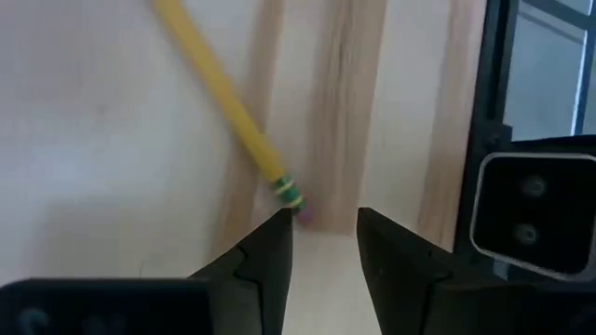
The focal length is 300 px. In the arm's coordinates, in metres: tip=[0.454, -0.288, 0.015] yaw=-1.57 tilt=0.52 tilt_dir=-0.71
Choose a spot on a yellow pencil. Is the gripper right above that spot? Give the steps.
Yellow pencil: pixel (193, 46)
Going straight down, the gripper lands at: (310, 217)
Offset right in the image ≈ -0.047 m
Offset up in the image ≈ 0.064 m
Image right, in the arm's axes = (cos(yaw), sin(yaw)) = (cos(-1.57), sin(-1.57)) = (0.001, -1.000)
Image up, in the arm's axes = (-sin(yaw), cos(yaw)) = (1.000, 0.001)
Move = offset right × image right + offset up × image up = -0.047 × (0.001, -1.000) + 0.064 × (1.000, 0.001) = (0.064, 0.047) m
New position = tip + move = (0.454, -0.288) + (0.064, 0.047) = (0.518, -0.241) m
Length of the move = √(0.064² + 0.047²) = 0.079 m
Lined up (within 0.02 m)? 0.079 ≥ 0.02, so no
